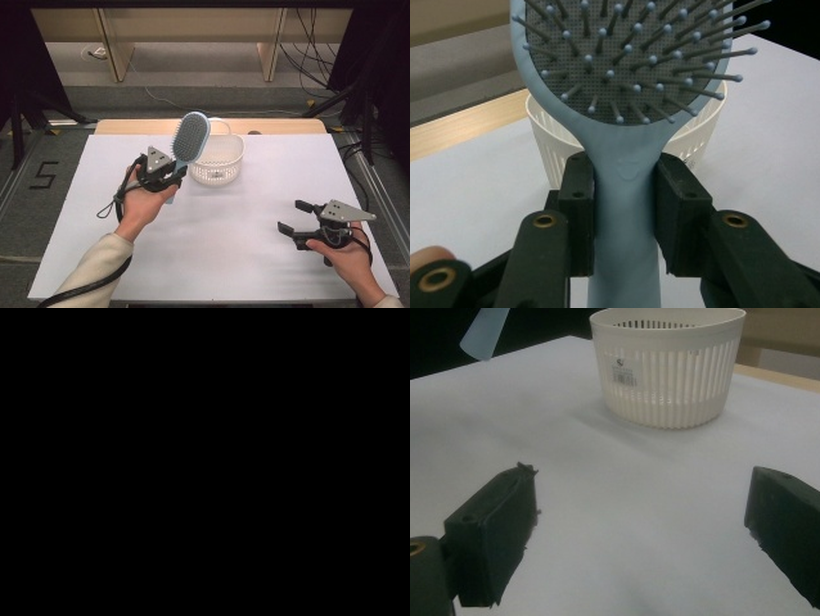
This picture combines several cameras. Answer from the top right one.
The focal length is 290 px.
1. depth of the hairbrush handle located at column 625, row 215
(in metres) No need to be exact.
approx. 0.09 m
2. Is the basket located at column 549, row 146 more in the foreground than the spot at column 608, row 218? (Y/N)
N
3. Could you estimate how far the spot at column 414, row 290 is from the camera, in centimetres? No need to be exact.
approx. 5 cm
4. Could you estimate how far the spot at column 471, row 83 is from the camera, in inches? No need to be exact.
approx. 70 in
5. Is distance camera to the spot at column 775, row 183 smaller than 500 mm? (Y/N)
Y
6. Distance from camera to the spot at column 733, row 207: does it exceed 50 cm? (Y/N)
N
